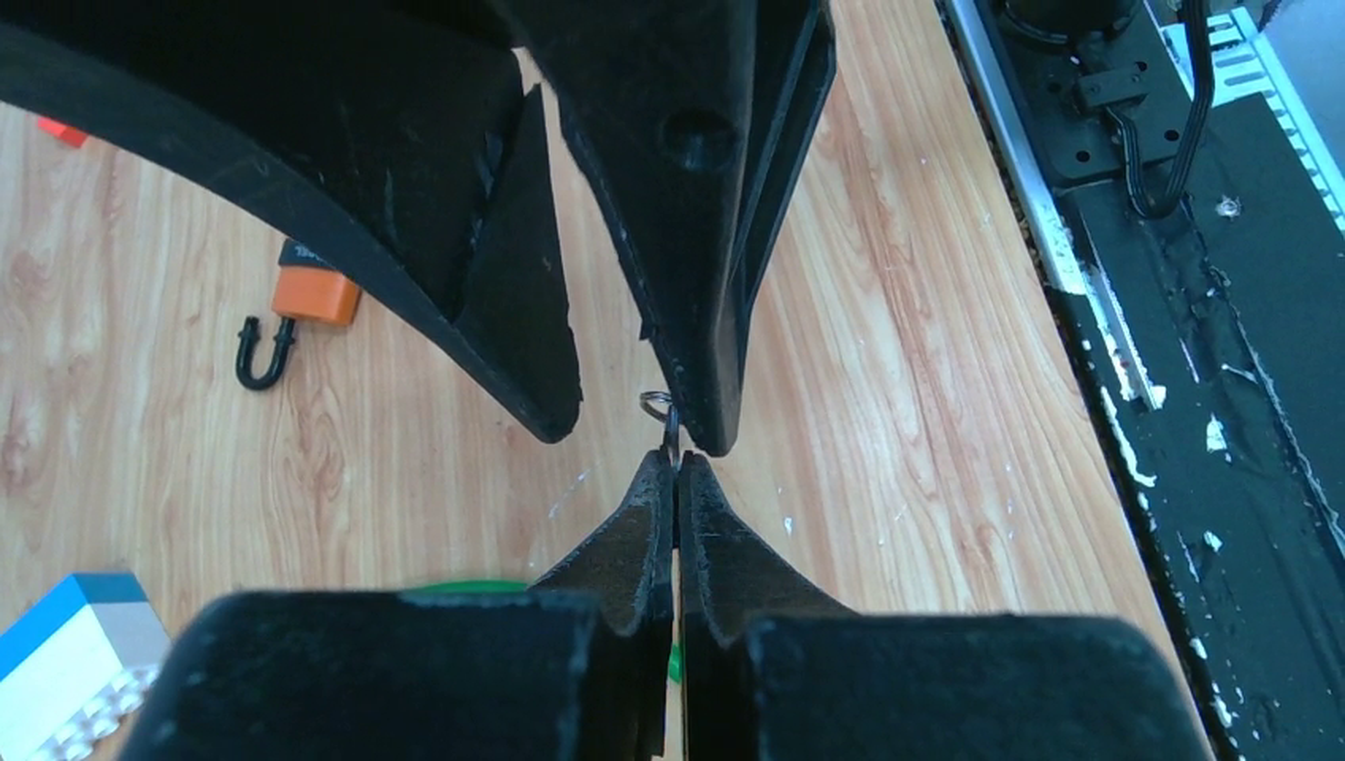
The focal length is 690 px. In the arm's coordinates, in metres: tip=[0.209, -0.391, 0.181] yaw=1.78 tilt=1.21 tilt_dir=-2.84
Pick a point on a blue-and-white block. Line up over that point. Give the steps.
Blue-and-white block: at (86, 642)
Going straight down, the gripper lands at: (761, 537)
Offset right in the image ≈ -0.305 m
Offset up in the image ≈ -0.051 m
Image right, in the arm's axes = (cos(yaw), sin(yaw)) = (cos(1.78), sin(1.78)) = (-0.208, 0.978)
Image up, in the arm's axes = (-sin(yaw), cos(yaw)) = (-0.978, -0.208)
Move = offset right * image right + offset up * image up = -0.305 * (-0.208, 0.978) + (-0.051) * (-0.978, -0.208) = (0.113, -0.288) m
New position = tip + move = (0.209, -0.391) + (0.113, -0.288) = (0.322, -0.679) m
Distance to move = sqrt(0.113^2 + (-0.288)^2) = 0.309 m
Lined up already (within 0.02 m)? 0.309 >= 0.02, so no
